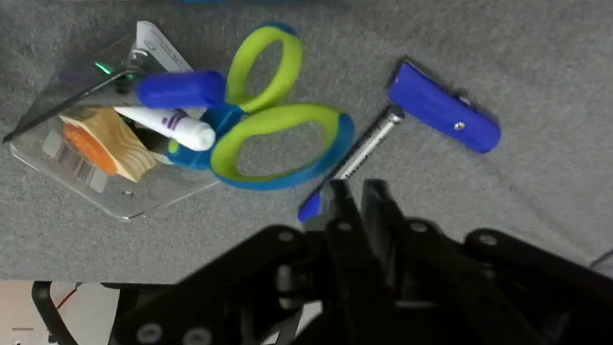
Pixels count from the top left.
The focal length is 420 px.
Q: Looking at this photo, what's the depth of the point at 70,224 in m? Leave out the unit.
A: 0.444
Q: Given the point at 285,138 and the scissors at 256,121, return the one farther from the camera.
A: point at 285,138
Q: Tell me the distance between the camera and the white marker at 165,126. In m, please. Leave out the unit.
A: 0.218
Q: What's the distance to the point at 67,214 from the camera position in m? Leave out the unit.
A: 0.430
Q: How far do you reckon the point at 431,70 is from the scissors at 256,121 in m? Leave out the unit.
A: 0.180
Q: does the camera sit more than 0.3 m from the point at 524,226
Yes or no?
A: Yes.
